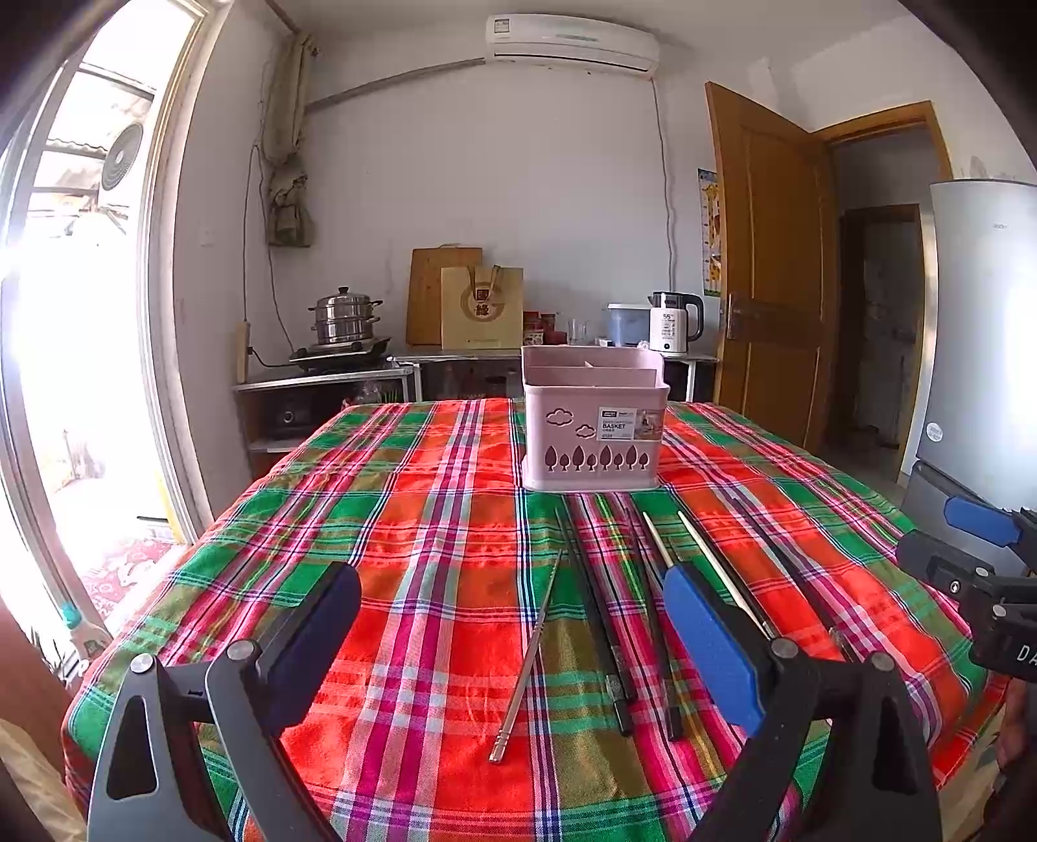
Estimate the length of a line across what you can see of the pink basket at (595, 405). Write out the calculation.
Physical size ≈ 13.9 cm
Edges: (526, 419), (663, 419)
Size in the image = 663 - 526 = 137 px
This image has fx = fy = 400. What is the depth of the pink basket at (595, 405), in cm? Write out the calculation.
Depth = focal length × physical size / size in the image = 400 × 13.9 / 137 = 40.6 cm
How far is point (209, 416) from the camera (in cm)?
111.6
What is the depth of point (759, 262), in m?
1.250
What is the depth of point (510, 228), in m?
1.580
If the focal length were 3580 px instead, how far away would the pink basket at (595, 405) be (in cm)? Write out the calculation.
Depth = focal length × physical size / size in the image = 3580 × 13.9 / 137 = 363.2 cm
